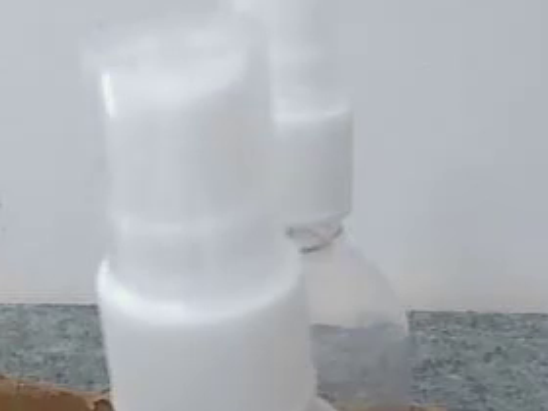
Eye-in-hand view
Depth reading at the surface at (456,114)?
=> Roughly 0.382 metres.
Estimate the true distance between the surface at (456,114) and the surface at (63,304).
=> Roughly 0.210 metres.
What depth does the camera see the surface at (57,96) at?
=> Roughly 0.394 metres.
The surface at (531,237) to the surface at (57,96), how far?
=> Roughly 0.215 metres.
Give the depth of the surface at (63,304) relative to the camera.
=> Roughly 0.443 metres.
Please tell me the depth of the surface at (531,237) as seen from the camera.
=> Roughly 0.400 metres.
